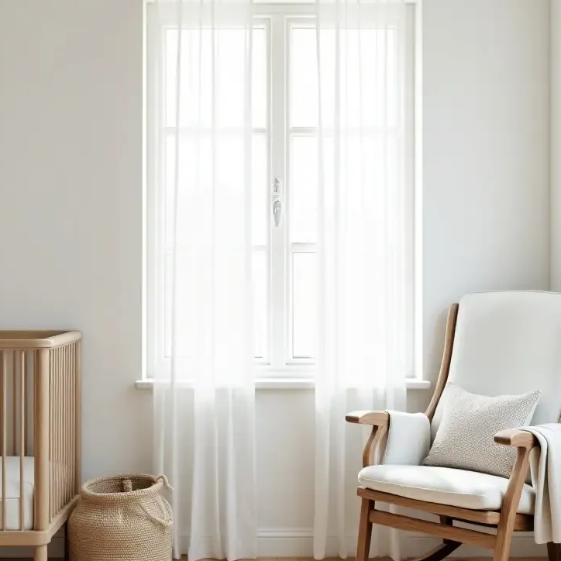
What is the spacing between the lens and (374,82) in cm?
319

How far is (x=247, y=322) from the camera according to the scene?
3.12m

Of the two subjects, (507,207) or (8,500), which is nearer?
(8,500)

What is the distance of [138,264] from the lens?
3221 mm

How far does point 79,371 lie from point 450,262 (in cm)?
153

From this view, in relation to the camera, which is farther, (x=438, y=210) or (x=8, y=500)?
(x=438, y=210)

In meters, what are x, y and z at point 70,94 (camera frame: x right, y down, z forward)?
(-0.83, -0.73, 3.22)

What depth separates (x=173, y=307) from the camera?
3.11 metres

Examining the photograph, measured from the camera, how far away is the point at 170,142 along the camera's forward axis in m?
3.28

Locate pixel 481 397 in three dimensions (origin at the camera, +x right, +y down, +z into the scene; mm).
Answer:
(714, 414, 2869)

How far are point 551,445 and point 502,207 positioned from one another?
1.13m

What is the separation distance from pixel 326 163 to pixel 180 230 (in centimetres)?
63

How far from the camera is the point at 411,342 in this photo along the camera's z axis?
3.30 m

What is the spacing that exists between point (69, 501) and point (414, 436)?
1.30 m

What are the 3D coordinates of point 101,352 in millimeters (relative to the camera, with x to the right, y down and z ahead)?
(-712, 288, 3206)

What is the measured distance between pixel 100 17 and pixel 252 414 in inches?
65.5

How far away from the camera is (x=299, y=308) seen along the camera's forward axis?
336 centimetres

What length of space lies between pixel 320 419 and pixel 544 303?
37.0 inches

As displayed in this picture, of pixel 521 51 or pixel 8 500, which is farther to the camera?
pixel 521 51

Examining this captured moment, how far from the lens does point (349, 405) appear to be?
3150mm

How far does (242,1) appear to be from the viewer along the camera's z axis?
3210 millimetres
